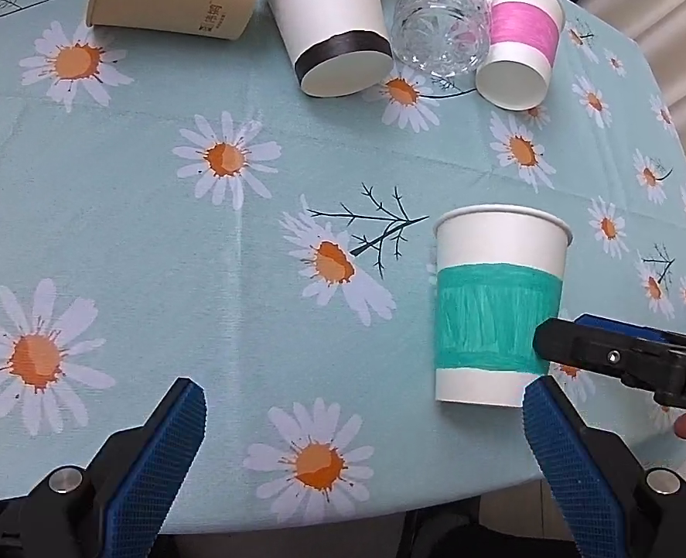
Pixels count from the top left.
Of the point at (516, 234) and the point at (29, 461), the one sitting further away is the point at (516, 234).
The segment joining the point at (282, 549) and the point at (239, 25) has a length of sixty centimetres.
The distance from the camera to the point at (541, 82) is thirty centimetres.
By my estimate, the point at (239, 25) is twenty-three centimetres from the camera.
Of the point at (315, 292) and the point at (282, 549), the shallower in depth is the point at (315, 292).
A string stretched from the point at (541, 82) to the point at (29, 461) would measure thirty-seven centimetres.
